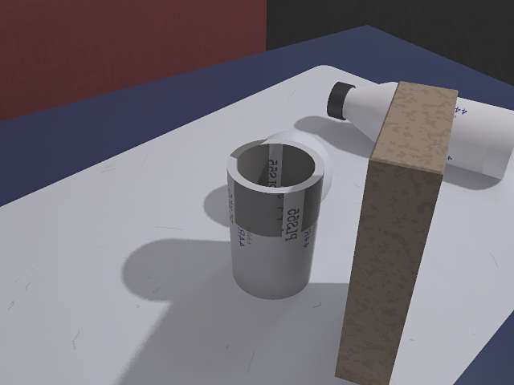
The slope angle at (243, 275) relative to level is 88°.
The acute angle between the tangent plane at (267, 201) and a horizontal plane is 90°.
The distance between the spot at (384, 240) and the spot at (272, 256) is 90 millimetres.
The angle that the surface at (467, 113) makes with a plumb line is 64°.
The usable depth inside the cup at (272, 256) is 75 millimetres.
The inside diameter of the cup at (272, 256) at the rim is 42 millimetres.
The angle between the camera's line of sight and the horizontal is 37°.
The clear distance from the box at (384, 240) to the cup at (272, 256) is 28 millimetres.
